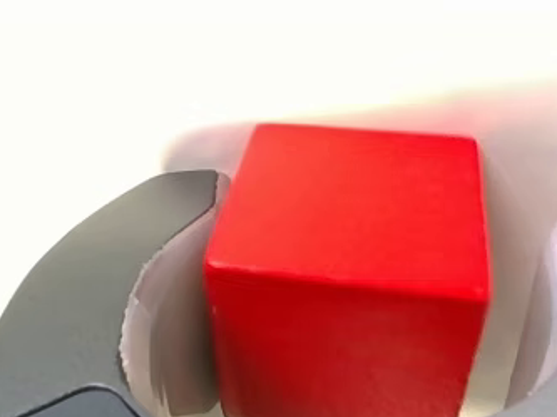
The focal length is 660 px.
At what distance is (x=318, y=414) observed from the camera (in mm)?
105

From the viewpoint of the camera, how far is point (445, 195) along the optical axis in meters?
0.101

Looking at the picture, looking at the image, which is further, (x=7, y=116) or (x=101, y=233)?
(x=7, y=116)

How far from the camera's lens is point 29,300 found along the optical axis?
85 mm

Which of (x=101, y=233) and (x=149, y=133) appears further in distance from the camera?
(x=149, y=133)

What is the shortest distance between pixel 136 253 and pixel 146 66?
0.040 metres

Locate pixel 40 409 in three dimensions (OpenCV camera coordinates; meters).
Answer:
(-0.027, 0.022, 0.070)

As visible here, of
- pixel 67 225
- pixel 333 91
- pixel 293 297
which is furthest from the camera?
pixel 67 225

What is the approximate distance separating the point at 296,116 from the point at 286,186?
19 mm

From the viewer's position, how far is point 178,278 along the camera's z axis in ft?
0.311

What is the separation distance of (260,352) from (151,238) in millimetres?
24

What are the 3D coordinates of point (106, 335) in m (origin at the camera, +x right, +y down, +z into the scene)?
(-0.021, 0.016, 0.079)

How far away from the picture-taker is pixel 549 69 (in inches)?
4.09

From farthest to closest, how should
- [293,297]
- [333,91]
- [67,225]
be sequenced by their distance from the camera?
[67,225], [333,91], [293,297]

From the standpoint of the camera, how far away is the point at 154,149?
127 mm

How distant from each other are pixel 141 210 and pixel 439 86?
52 millimetres

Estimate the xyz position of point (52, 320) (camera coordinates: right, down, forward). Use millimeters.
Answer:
(-29, 14, 81)

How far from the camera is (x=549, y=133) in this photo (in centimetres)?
11.0

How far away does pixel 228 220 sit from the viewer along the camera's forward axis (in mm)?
97

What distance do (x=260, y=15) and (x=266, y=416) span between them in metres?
0.066

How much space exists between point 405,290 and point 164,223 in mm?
37

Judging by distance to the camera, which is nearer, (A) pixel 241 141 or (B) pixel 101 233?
(B) pixel 101 233

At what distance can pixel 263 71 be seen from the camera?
11.3 centimetres
